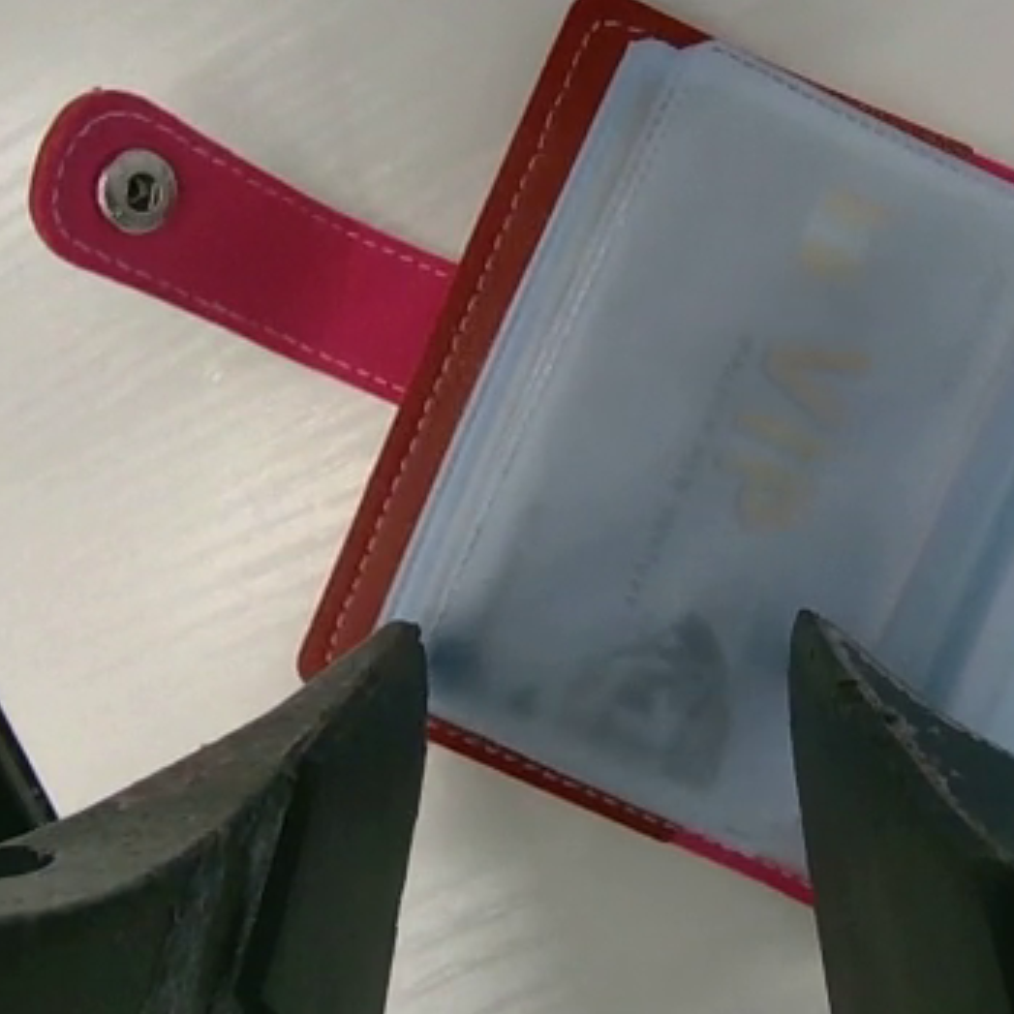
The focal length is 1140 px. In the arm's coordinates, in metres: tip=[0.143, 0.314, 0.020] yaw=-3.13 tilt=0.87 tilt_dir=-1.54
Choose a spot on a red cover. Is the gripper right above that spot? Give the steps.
Red cover: at (602, 21)
Spot straight below the gripper: (611, 645)
Gap right in the picture ≈ -0.002 m
Gap up in the picture ≈ 0.085 m
Picture right, in the arm's axes = (cos(yaw), sin(yaw)) = (cos(-3.13), sin(-3.13)) = (-1.000, -0.012)
Picture up, in the arm's axes = (-sin(yaw), cos(yaw)) = (0.012, -1.000)
Move = gap right × picture right + gap up × picture up = -0.002 × (-1.000, -0.012) + 0.085 × (0.012, -1.000) = (0.003, -0.085) m
Target = tip + move = (0.143, 0.314) + (0.003, -0.085) = (0.146, 0.229) m
Distance to move = √(0.003² + (-0.085)²) = 0.085 m
Lined up (within 0.02 m)? 0.085 ≥ 0.02, so no
